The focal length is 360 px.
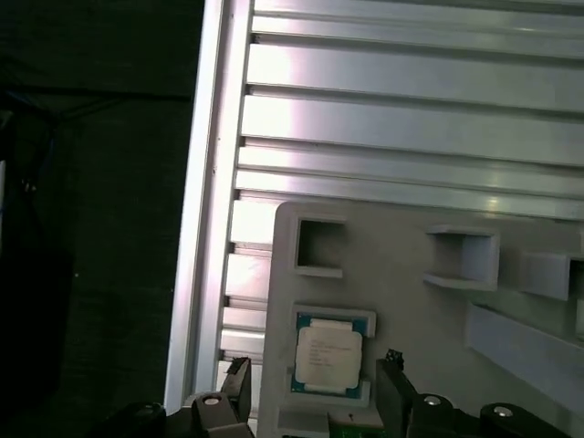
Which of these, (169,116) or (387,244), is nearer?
(387,244)

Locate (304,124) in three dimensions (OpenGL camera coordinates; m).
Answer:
(0.010, 0.074, -0.270)

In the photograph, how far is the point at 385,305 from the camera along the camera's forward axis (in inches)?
10.14

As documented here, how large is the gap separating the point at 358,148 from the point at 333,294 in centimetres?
10.9

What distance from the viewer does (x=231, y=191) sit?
0.270 metres

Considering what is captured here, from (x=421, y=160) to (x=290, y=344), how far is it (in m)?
0.164

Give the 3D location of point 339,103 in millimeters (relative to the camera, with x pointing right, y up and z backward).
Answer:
(36, 89, -268)

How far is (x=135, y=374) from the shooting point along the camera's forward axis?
1.109 meters

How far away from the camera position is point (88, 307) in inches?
44.20

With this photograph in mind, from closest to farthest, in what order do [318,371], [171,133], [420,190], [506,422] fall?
[506,422] < [318,371] < [420,190] < [171,133]

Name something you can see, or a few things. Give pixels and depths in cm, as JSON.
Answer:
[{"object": "cpu", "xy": [328, 355], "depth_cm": 24.2}]

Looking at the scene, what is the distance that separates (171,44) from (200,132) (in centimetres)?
104.0

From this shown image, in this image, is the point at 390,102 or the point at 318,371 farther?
the point at 390,102

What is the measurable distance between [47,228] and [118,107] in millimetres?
446

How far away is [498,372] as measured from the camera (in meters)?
0.254

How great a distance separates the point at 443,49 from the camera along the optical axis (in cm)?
26.5

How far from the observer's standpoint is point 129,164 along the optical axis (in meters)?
1.130

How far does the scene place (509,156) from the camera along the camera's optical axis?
0.858 feet
